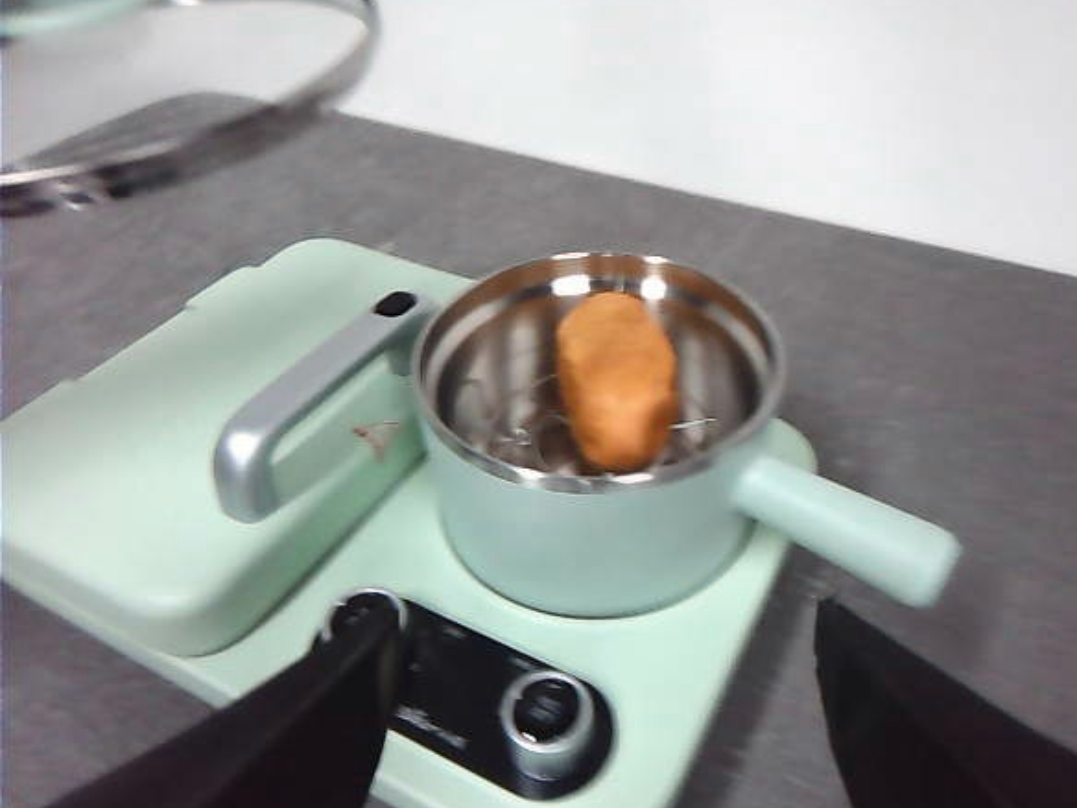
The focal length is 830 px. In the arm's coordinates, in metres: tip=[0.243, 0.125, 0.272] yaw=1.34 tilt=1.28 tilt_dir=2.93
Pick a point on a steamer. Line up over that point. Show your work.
Steamer: at (591, 499)
Where the gripper would land: below the picture
Offset right in the picture ≈ -0.012 m
Offset up in the picture ≈ 0.143 m
Picture right, in the arm's axes = (cos(yaw), sin(yaw)) = (cos(1.34), sin(1.34)) = (0.229, 0.973)
Picture up, in the arm's axes = (-sin(yaw), cos(yaw)) = (-0.973, 0.229)
Move = offset right · picture right + offset up · picture up = -0.012 · (0.229, 0.973) + 0.143 · (-0.973, 0.229) = (-0.142, 0.021) m
New position = tip + move = (0.243, 0.125) + (-0.142, 0.021) = (0.101, 0.146) m
Distance to move = √((-0.142)² + 0.021²) = 0.144 m
Already lined up (within 0.02 m)? 0.144 ≥ 0.02, so no
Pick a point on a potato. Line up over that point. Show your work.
Potato: at (618, 379)
Where the gripper would land: below the picture
Offset right in the picture ≈ 0.000 m
Offset up in the picture ≈ 0.207 m
Picture right, in the arm's axes = (cos(yaw), sin(yaw)) = (cos(1.34), sin(1.34)) = (0.229, 0.973)
Picture up, in the arm's axes = (-sin(yaw), cos(yaw)) = (-0.973, 0.229)
Move = offset right · picture right + offset up · picture up = 0.000 · (0.229, 0.973) + 0.207 · (-0.973, 0.229) = (-0.201, 0.047) m
New position = tip + move = (0.243, 0.125) + (-0.201, 0.047) = (0.042, 0.172) m
Distance to move = √((-0.201)² + 0.047²) = 0.206 m
Already lined up (within 0.02 m)? 0.206 ≥ 0.02, so no
